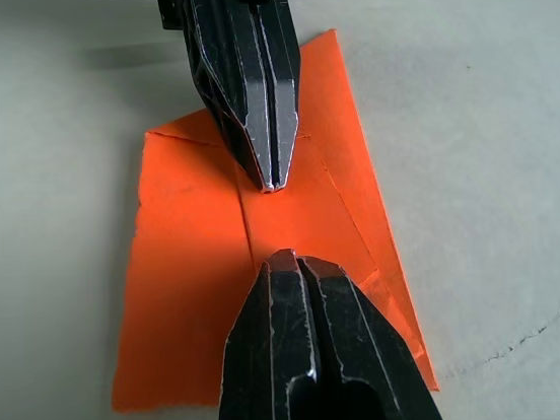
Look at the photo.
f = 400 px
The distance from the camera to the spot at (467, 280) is 4.4 inches.
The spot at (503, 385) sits 3.8 inches from the camera.
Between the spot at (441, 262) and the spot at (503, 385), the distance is 1.3 inches.
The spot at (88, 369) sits 3.5 inches from the camera.
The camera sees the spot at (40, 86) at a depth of 5.2 inches.
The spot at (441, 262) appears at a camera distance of 4.5 inches.
